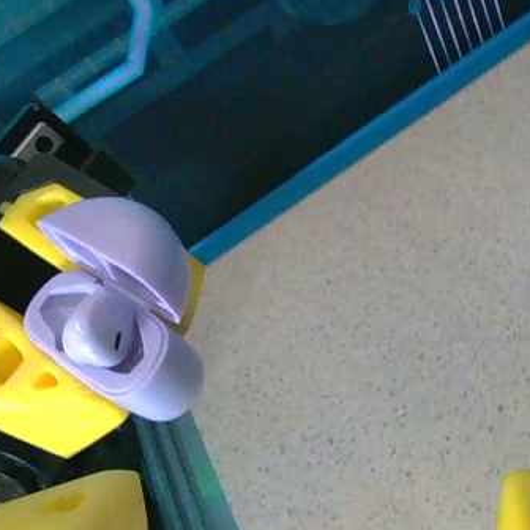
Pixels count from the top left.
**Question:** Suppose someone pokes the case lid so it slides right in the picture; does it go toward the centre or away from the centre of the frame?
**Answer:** toward the centre

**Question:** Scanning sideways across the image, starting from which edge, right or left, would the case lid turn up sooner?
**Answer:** left

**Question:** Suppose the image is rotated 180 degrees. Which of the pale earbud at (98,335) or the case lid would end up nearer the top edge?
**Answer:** the pale earbud

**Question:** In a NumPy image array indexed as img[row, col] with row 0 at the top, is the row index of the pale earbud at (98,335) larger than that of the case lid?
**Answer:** yes

